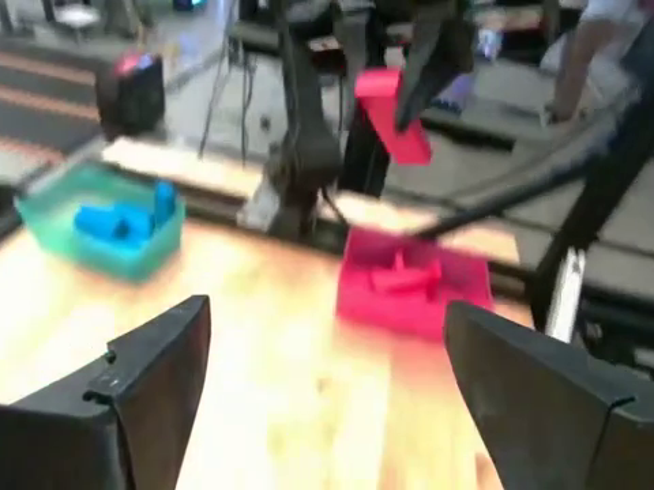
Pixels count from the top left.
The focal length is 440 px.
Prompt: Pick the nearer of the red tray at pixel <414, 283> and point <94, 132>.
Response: red tray at pixel <414, 283>

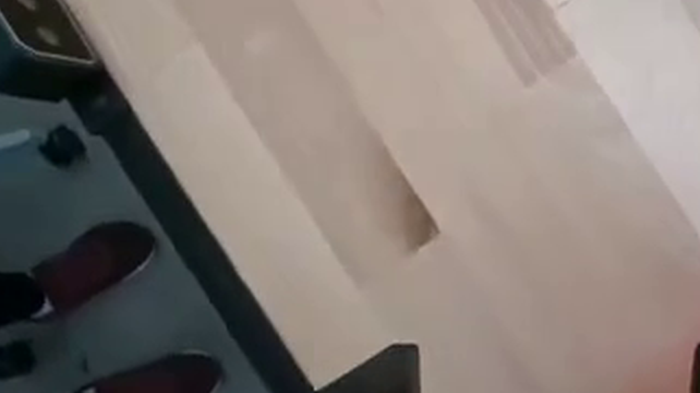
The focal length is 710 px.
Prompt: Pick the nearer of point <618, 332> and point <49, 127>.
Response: point <618, 332>

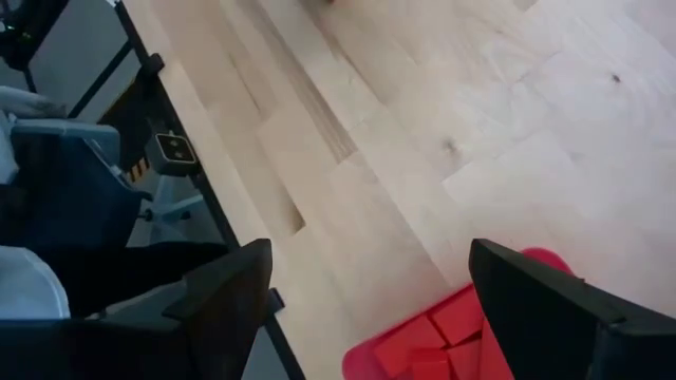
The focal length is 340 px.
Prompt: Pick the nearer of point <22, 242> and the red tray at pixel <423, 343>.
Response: red tray at pixel <423, 343>

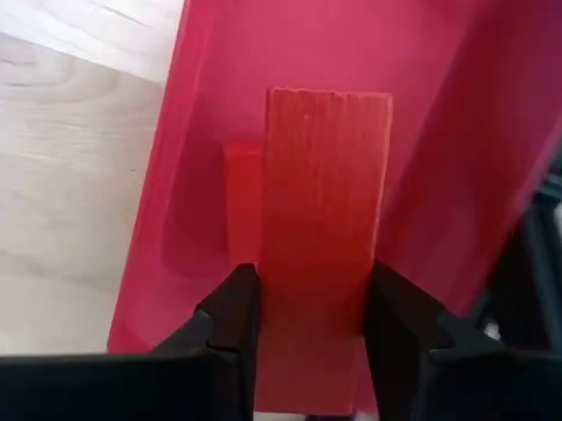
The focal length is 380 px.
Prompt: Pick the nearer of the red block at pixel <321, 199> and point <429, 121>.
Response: red block at pixel <321, 199>

